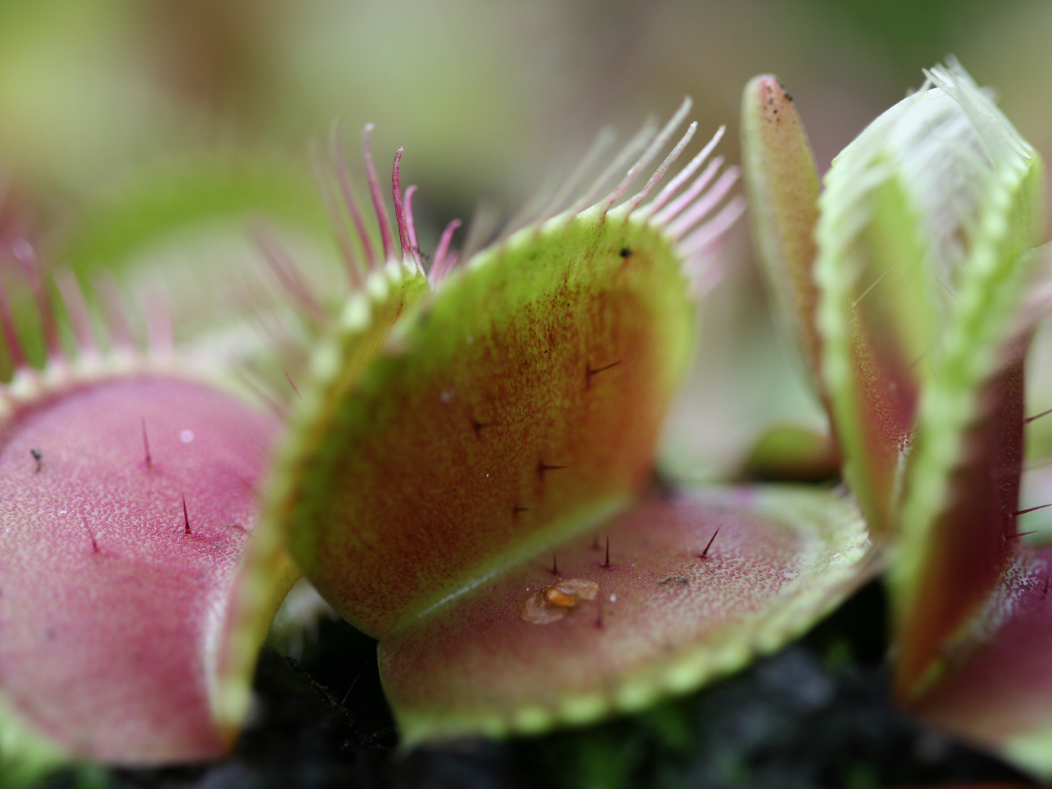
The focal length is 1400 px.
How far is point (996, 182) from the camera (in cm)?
5.1
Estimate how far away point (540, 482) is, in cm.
5.9
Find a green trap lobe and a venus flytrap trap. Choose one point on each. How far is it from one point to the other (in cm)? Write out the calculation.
Green trap lobe: pixel (495, 421), depth ≈ 5.5 cm
Venus flytrap trap: pixel (541, 472), depth ≈ 5.9 cm
Offset in the image plane ≈ 0.3 cm
Depth offset = 5.9 − 5.5 = 0.4 cm
Total distance = √(offset in the image plane² + depth offset²) = √(0.3² + 0.4²) = 0.5 cm
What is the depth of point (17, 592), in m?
0.053
